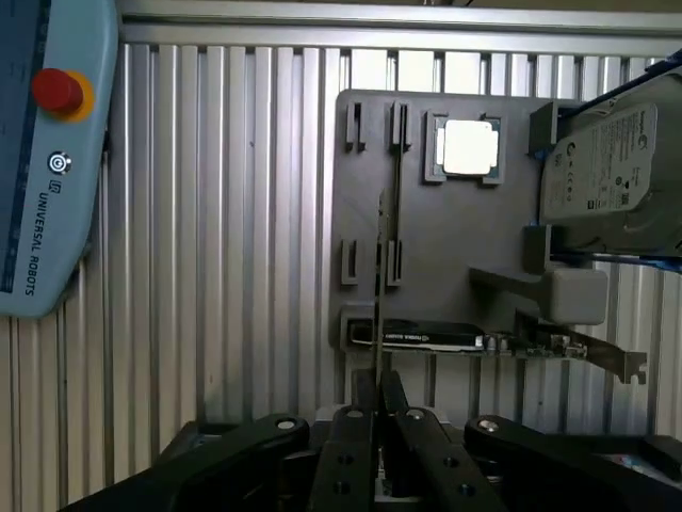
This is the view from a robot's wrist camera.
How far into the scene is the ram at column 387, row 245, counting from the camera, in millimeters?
337 millimeters
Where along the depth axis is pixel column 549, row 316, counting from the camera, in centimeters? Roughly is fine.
22 centimeters
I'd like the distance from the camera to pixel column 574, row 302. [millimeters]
214 millimeters
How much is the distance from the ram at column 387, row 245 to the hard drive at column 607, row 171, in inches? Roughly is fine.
6 inches
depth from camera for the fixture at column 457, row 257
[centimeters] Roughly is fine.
35 centimeters
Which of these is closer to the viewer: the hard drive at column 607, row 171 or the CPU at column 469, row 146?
the hard drive
